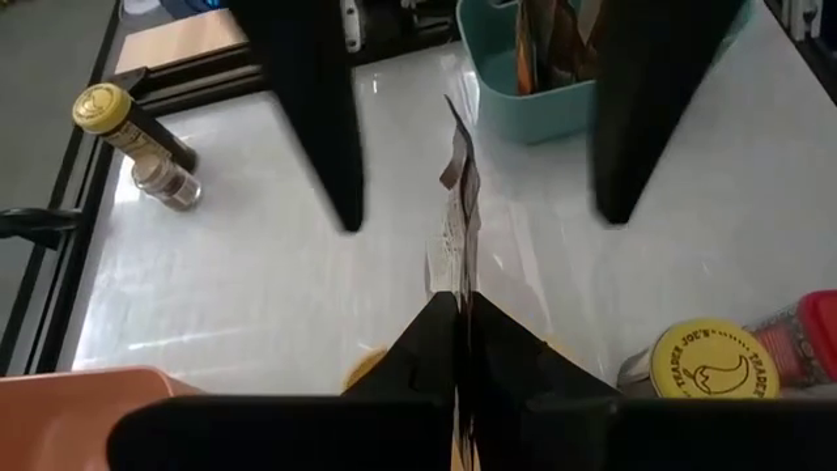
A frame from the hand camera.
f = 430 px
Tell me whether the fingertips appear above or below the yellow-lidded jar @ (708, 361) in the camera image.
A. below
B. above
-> B
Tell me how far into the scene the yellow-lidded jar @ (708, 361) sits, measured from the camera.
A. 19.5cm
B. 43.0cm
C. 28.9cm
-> A
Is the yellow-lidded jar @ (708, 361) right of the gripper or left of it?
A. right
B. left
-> A
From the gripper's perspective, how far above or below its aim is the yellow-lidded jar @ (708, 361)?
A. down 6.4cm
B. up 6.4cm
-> A
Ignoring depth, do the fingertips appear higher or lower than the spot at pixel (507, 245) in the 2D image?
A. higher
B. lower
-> B
